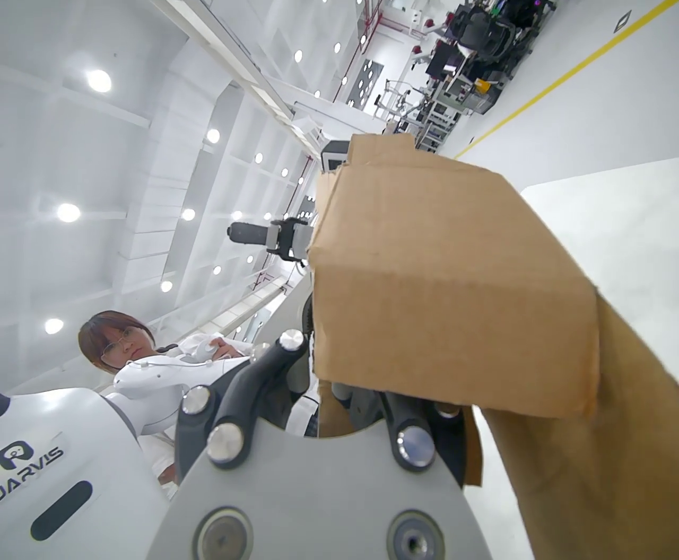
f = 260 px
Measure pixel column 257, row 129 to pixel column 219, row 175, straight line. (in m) 1.185 m
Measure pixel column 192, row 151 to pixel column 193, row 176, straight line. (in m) 0.514 m
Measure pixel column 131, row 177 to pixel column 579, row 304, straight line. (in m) 4.611 m
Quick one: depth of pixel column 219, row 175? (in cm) 443.7 cm
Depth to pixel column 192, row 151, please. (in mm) 3822 mm
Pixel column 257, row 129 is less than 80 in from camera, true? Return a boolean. false
